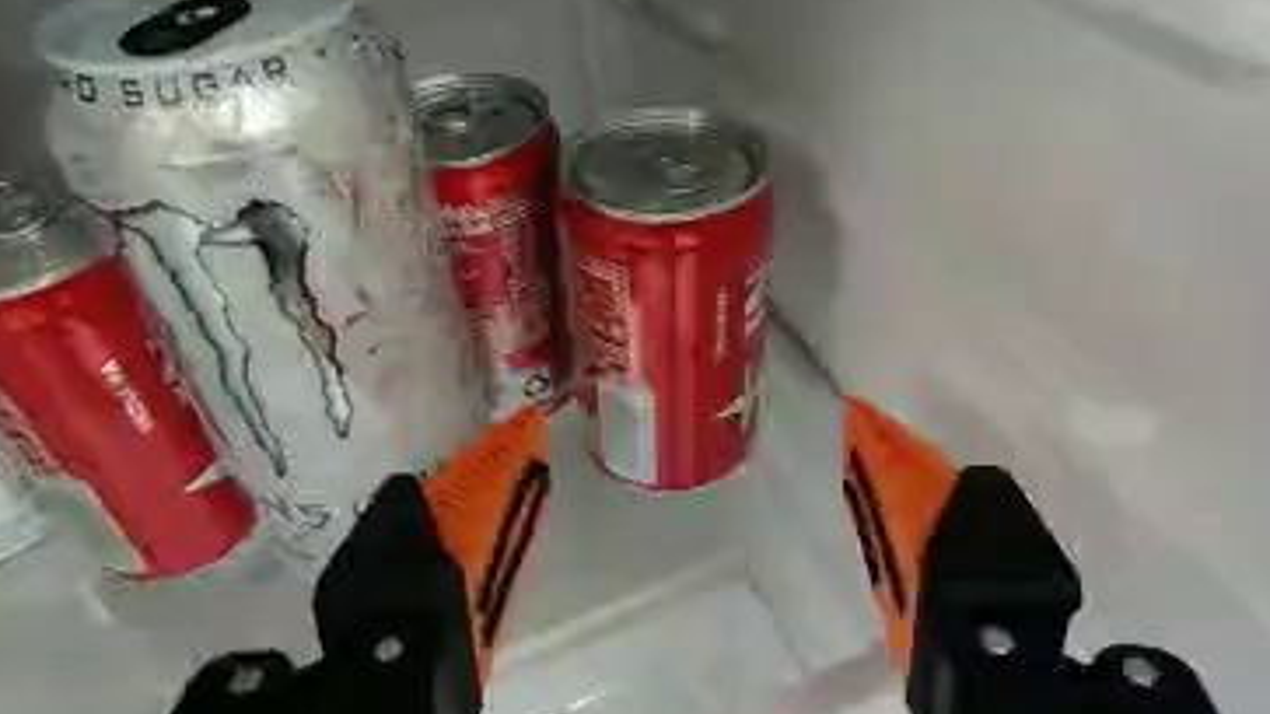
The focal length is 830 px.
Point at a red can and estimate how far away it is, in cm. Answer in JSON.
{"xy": [666, 218], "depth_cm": 19.8}
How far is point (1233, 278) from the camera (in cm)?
14.6
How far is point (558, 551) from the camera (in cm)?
42.2
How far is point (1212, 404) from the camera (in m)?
0.158
